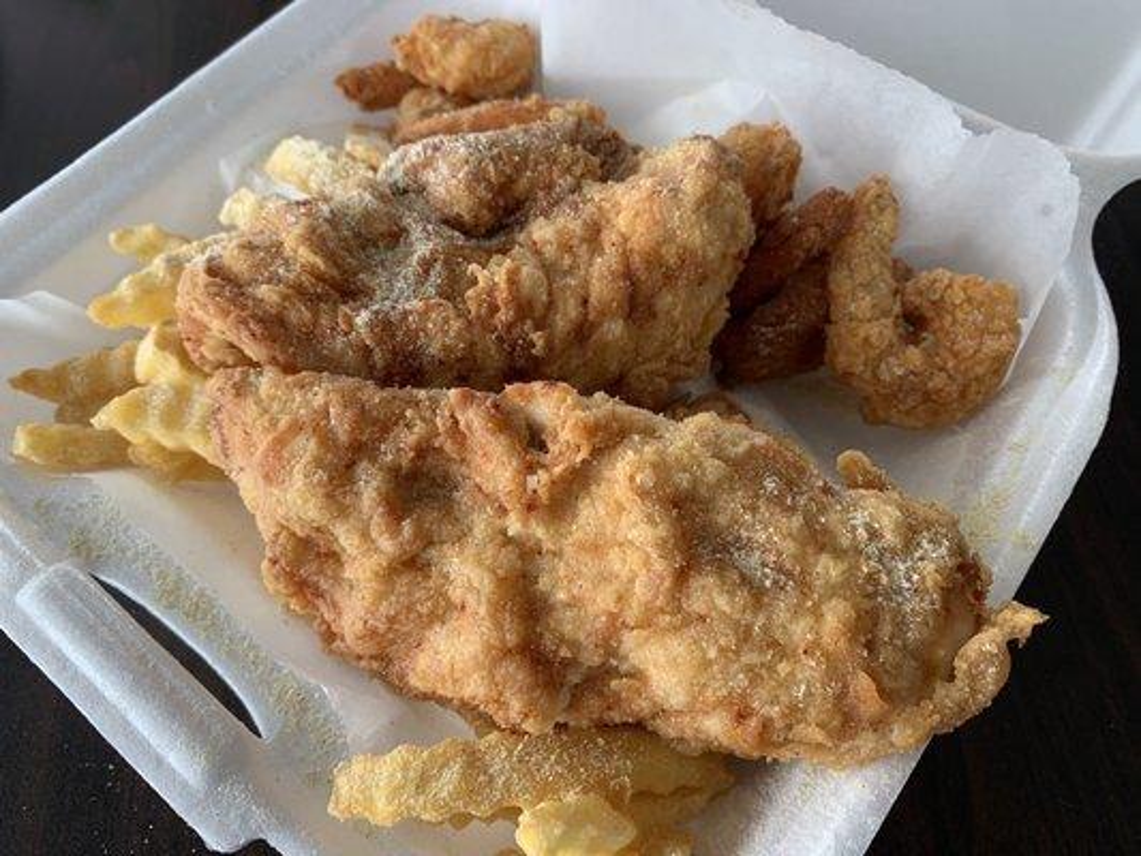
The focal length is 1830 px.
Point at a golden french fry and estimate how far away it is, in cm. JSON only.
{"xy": [514, 775], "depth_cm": 34.6}
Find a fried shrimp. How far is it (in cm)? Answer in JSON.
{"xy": [913, 326], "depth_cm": 44.7}
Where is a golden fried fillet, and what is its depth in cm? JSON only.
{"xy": [613, 568], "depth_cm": 34.3}
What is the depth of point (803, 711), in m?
0.339
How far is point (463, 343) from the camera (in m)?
0.382
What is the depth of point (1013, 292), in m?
0.434
